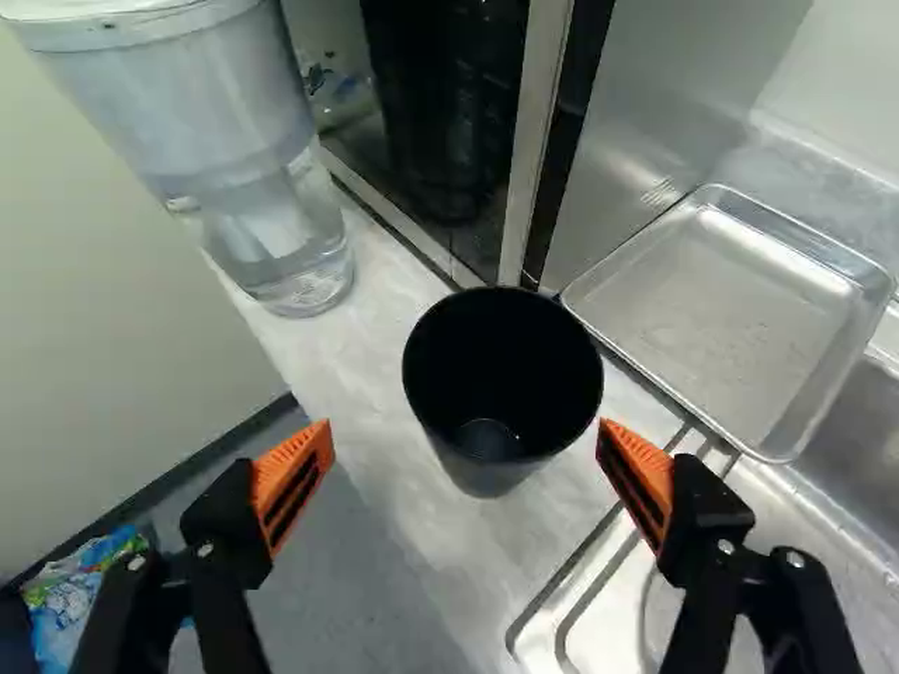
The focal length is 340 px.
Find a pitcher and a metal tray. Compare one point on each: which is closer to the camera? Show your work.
Pitcher: pixel (190, 106), depth: about 17.6 cm
Metal tray: pixel (717, 316), depth: about 35.9 cm
Depths: 17.6 < 35.9
Answer: pitcher
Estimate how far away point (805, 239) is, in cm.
39.4
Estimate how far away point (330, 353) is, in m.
0.339
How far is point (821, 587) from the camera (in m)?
0.089
